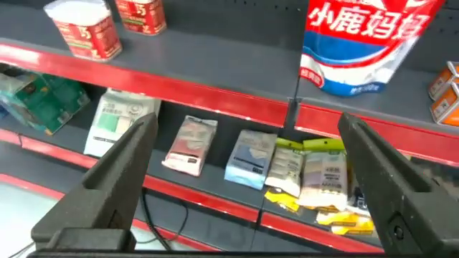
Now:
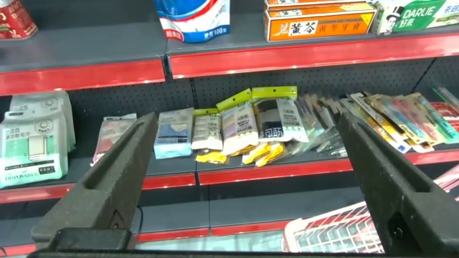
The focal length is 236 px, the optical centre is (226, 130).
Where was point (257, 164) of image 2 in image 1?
[333, 230]
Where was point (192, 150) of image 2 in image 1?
[264, 185]
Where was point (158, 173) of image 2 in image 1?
[221, 194]
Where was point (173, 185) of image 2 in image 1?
[233, 213]
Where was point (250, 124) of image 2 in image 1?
[340, 182]
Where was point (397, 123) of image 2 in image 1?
out of view
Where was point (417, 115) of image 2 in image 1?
out of view
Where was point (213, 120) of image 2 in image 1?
[295, 158]
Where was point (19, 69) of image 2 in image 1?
[140, 70]
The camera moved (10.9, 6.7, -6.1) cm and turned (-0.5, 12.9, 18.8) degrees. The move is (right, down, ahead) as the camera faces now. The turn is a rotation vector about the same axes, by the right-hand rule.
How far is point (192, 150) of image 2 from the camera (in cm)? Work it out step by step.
Match in image 1: (264, 185)
Lens distortion: small
Without the rotation = (264, 185) rotated by (0.5, -12.9, -18.8) degrees = (226, 176)
Shift in x = 226 - 192 = 34 px
Pixels from centre = 226 - 226 = 0 px
Depth = (focal length * move right - pixels from centre * move ahead) / shift = (236 * 10.9 - 0 * (-6.1)) / 34 = (2572.4 - 0) / 34 = 2572.4 / 34 = 75.7 cm
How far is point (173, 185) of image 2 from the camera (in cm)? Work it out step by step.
Match in image 1: (233, 213)
Lens distortion: small
Without the rotation = (233, 213) rotated by (0.5, -12.9, -18.8) degrees = (207, 213)
Shift in x = 207 - 173 = 34 px
Pixels from centre = 207 - 226 = -19 px
Depth = (focal length * move right - pixels from centre * move ahead) / shift = (236 * 10.9 - (-19) * (-6.1)) / 34 = (2572.4 - 115.9) / 34 = 2456.5 / 34 = 72.2 cm
